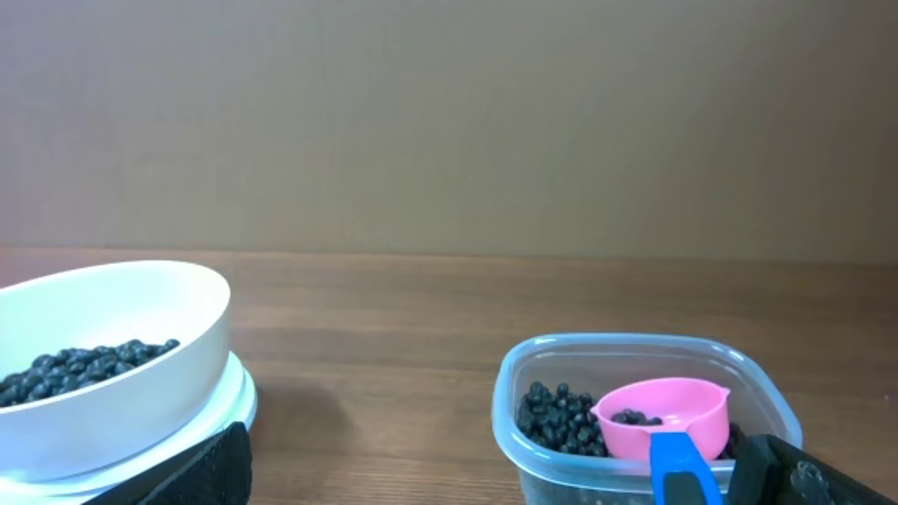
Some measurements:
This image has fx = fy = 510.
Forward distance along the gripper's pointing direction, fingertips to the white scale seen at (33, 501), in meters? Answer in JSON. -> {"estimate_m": 0.121}
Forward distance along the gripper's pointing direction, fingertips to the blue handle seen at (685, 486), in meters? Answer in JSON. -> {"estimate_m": 0.079}
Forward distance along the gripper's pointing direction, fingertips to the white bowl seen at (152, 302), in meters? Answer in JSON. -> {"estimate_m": 0.256}
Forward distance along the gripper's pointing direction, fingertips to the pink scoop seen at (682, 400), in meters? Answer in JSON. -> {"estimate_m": 0.188}
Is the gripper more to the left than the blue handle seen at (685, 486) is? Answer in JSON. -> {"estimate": true}
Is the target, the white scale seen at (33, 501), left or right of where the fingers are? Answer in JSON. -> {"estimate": "left"}
